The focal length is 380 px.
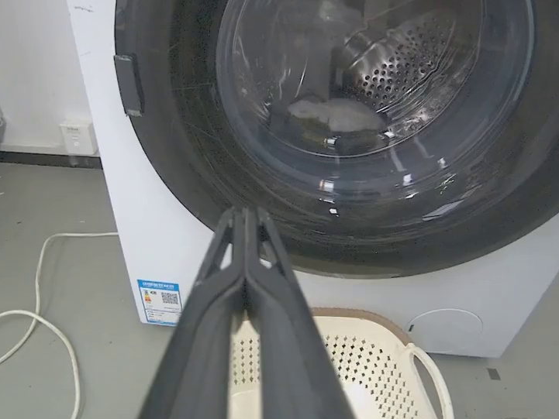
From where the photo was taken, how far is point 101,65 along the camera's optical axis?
388mm

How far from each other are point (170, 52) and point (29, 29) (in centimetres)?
82.1

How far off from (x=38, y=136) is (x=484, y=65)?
1183 millimetres

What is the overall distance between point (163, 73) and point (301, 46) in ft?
0.495

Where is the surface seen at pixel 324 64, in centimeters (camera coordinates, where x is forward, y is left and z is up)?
(42.1, -4.9, 16.1)

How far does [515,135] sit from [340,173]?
187 millimetres

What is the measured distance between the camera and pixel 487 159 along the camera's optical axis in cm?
41.0

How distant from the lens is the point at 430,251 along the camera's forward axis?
1.503ft

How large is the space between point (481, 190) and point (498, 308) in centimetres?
25.3

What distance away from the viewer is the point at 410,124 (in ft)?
1.483

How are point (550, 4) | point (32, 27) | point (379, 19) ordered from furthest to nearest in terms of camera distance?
point (32, 27) → point (379, 19) → point (550, 4)

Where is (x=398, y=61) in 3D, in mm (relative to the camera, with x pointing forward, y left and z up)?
(414, -128, 160)

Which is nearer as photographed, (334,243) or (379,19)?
(379,19)

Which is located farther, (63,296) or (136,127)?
(63,296)

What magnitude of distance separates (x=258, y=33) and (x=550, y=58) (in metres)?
0.275

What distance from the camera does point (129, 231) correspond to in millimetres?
535

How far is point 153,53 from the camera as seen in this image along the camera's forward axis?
36.1cm

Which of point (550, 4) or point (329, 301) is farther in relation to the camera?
point (329, 301)

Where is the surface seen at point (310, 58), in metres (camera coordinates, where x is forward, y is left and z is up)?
(0.417, -0.034, 0.167)

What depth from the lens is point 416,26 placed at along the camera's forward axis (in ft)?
1.278

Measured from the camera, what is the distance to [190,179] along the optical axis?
43.7 centimetres

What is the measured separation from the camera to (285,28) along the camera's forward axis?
1.296ft

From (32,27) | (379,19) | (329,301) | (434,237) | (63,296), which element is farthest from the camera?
(32,27)
